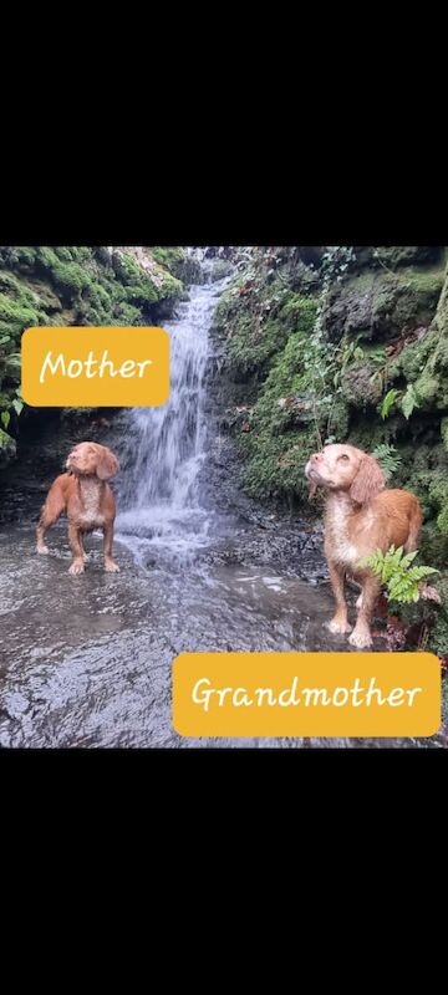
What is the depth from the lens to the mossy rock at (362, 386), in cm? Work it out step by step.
Opposite edges: (362, 359), (362, 407)
Actual size across the line of sight ≈ 35.1 cm
Size in the image = 407 - 359 = 48 px
Focal length ≈ 470 px
Depth = focal length · actual size / size in the image = 470 · 35.1 / 48 = 343.7 cm
